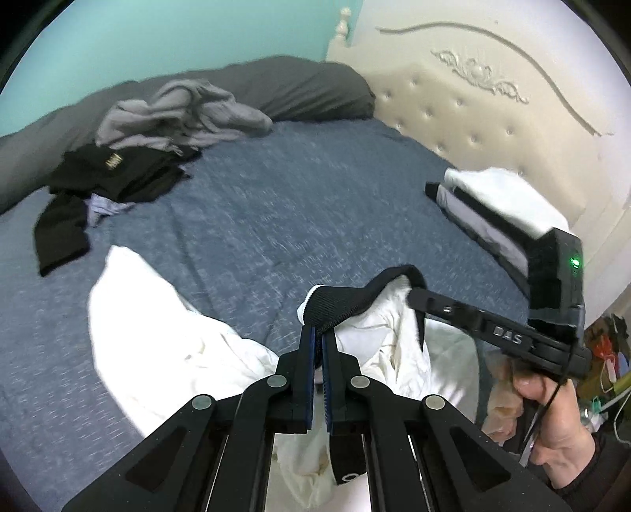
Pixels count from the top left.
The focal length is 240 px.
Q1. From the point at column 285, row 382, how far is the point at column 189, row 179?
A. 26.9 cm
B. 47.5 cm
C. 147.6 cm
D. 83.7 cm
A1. B

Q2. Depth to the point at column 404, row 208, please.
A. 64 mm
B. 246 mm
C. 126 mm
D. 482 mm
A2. D

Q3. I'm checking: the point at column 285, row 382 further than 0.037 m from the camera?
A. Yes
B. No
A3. A

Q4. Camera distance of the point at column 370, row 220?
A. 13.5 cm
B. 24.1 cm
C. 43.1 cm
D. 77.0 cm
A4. C

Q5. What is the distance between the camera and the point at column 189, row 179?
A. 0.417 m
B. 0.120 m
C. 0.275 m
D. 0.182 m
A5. A

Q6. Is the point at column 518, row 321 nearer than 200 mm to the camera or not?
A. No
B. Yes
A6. A

